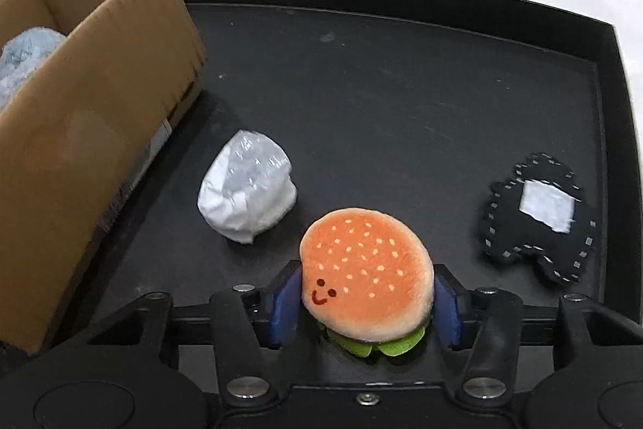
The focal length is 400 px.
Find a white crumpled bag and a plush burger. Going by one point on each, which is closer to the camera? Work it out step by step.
White crumpled bag: at (247, 192), depth ≈ 16.0 cm
Plush burger: at (368, 274), depth ≈ 12.3 cm
Depths: 12.3 < 16.0
Answer: plush burger
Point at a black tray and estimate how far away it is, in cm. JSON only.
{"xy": [410, 98], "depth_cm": 23.1}
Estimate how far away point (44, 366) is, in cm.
4.8
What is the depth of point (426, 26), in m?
0.274
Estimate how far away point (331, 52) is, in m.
0.260
